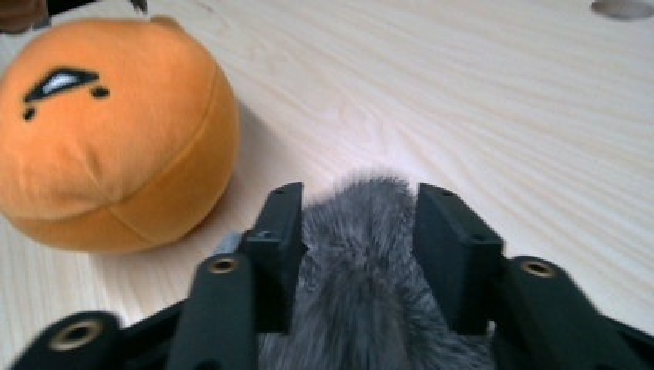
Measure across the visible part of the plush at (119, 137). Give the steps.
Real size ≈ 11.3 cm
Opposite edges: (119, 20), (119, 252)
Size in the image = 252 − 20 = 232 px
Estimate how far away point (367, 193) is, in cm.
16.0
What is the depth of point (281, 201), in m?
0.092
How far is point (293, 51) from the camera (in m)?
0.321
